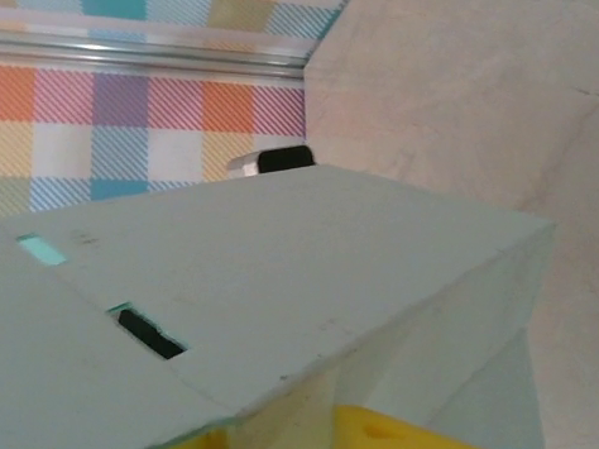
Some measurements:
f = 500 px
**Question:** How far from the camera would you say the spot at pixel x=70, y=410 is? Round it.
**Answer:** That's 0.07 metres.

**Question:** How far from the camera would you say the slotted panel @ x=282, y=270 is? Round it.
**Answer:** That's 0.12 metres.

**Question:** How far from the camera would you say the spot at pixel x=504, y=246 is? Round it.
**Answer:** That's 0.16 metres.

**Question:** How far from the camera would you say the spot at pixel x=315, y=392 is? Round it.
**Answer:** That's 0.08 metres.

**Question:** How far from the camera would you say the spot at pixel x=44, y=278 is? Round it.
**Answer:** That's 0.10 metres.

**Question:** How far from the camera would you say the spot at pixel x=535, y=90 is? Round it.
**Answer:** That's 0.34 metres.

